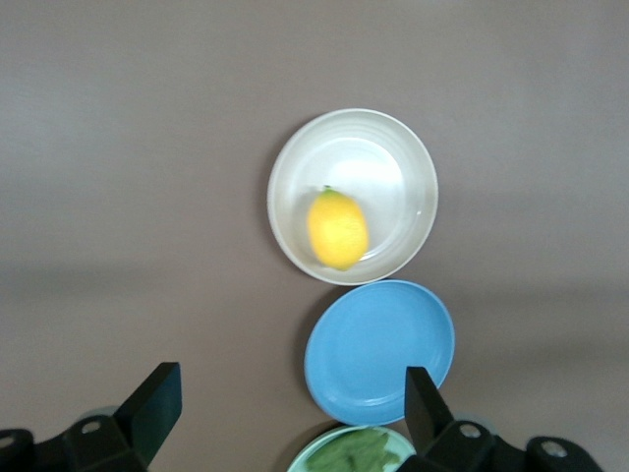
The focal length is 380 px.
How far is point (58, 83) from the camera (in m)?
0.36
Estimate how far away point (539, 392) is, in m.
0.57
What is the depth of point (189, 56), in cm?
38.3
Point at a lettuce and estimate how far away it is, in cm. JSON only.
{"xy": [359, 455], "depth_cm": 49.9}
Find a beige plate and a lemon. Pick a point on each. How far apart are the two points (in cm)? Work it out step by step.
Beige plate: pixel (408, 162), depth ≈ 44.3 cm
Lemon: pixel (337, 228), depth ≈ 39.0 cm
Difference in the image plane ≈ 11.6 cm
Depth difference = 44.3 − 39.0 = 5.3 cm
Total distance = √(difference in the image plane² + depth difference²) = √(11.6² + 5.3²) = 12.8 cm
